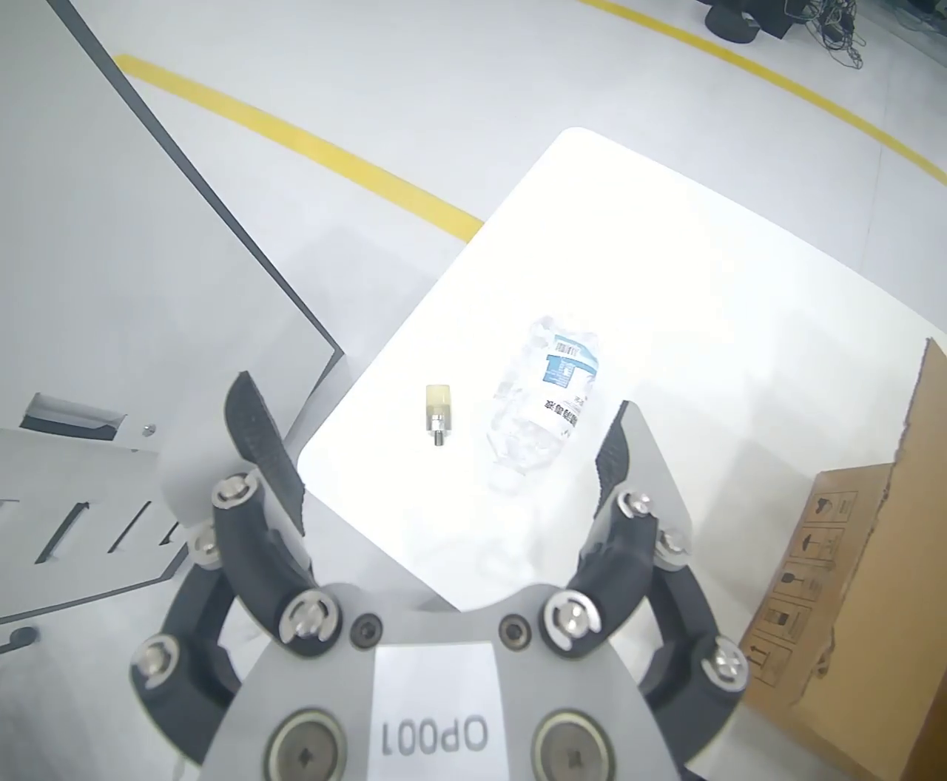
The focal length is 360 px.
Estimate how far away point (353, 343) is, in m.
1.06
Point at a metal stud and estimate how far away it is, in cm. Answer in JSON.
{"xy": [438, 413], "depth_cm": 34.5}
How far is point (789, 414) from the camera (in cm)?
36.4
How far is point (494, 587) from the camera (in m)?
0.32
